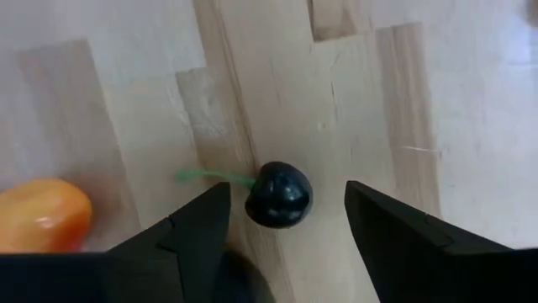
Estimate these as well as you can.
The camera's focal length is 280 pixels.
Input: Want the orange fruit near (42,214) closer to the image centre? Push it from which side, left or right?
Options: right | left
Output: left
Input: If a crop box centered on the dark cherry-like fruit near (279,195) were slid until it was centered on the orange fruit near (42,214), would it slide right or left?
Options: right | left
Output: left
